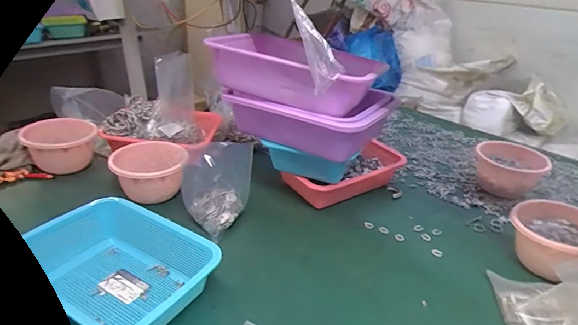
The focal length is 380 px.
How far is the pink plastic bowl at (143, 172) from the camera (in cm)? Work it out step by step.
Opposite edges: (107, 162), (186, 162)
Real size: about 16.2 cm
Size in pixels = 186 - 107 = 79 px
Distance = focal length * real size / size in pixels = 380 * 16.2 / 79 = 77.9 cm
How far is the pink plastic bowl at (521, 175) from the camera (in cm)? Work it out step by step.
Opposite edges: (475, 168), (552, 168)
Real size: about 17.6 cm
Size in pixels = 552 - 475 = 77 px
Distance = focal length * real size / size in pixels = 380 * 17.6 / 77 = 86.9 cm
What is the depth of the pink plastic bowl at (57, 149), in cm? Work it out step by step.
Opposite edges: (17, 135), (97, 135)
Real size: about 17.5 cm
Size in pixels = 97 - 17 = 80 px
Distance = focal length * real size / size in pixels = 380 * 17.5 / 80 = 83.1 cm
